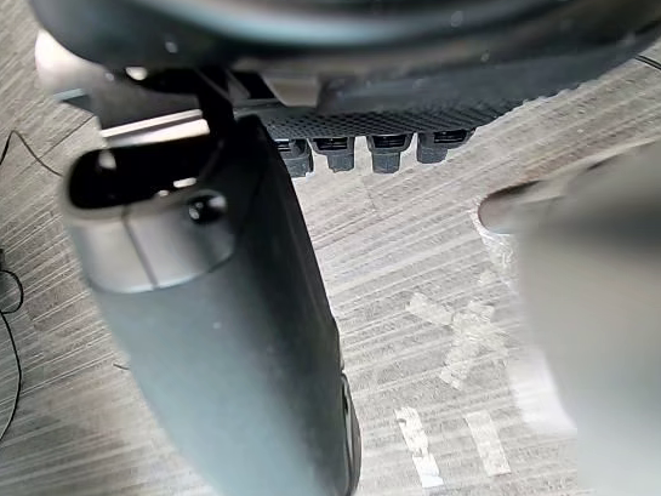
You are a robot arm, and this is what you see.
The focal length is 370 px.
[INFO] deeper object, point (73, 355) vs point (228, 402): point (73, 355)
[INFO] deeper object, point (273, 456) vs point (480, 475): point (480, 475)
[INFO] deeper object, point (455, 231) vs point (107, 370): point (107, 370)
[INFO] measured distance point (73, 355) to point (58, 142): 56.1 centimetres
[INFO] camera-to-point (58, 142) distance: 95.5 centimetres
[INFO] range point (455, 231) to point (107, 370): 94.1 centimetres
